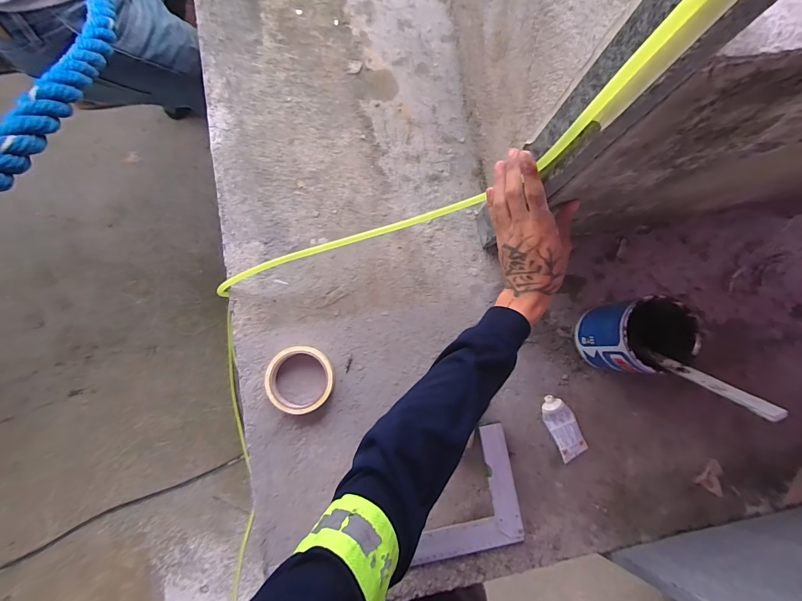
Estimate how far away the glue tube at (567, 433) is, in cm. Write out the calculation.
Edges: (547, 395), (577, 456)
Actual size ≈ 10.2 cm
Size in the image = sqrt((577 - 547)^2 + (456 - 395)^2) = 68 px
Focal length ≈ 370 px
Depth = focal length * actual size / size in the image = 370 * 10.2 / 68 = 55.5 cm
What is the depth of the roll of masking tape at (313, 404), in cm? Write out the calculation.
Edges: (264, 380), (334, 380)
Actual size ≈ 10.1 cm
Size in the image = 334 - 264 = 70 px
Depth = focal length * actual size / size in the image = 370 * 10.1 / 70 = 53.4 cm
